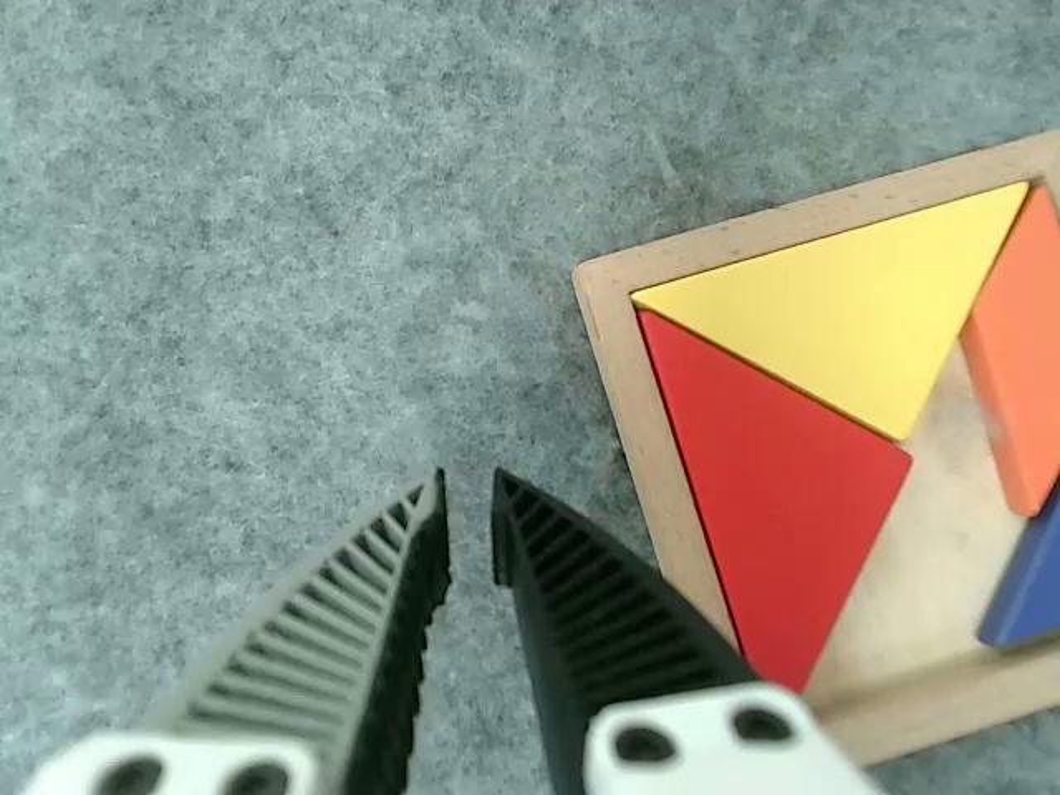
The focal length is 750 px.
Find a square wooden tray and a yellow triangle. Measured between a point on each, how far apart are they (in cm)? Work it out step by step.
Square wooden tray: pixel (906, 679), depth: about 16.5 cm
Yellow triangle: pixel (852, 315), depth: about 17.0 cm
Gap across the image: about 8.1 cm
Depth gap = 17.0 - 16.5 = 0.5 cm
Total distance = sqrt(gap across the image^2 + depth gap^2) = sqrt(8.1^2 + 0.5^2) = 8.1 cm
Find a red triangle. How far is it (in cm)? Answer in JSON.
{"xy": [797, 484], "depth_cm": 16.4}
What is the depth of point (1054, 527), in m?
0.16
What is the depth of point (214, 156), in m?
0.18
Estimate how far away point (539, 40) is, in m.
0.18
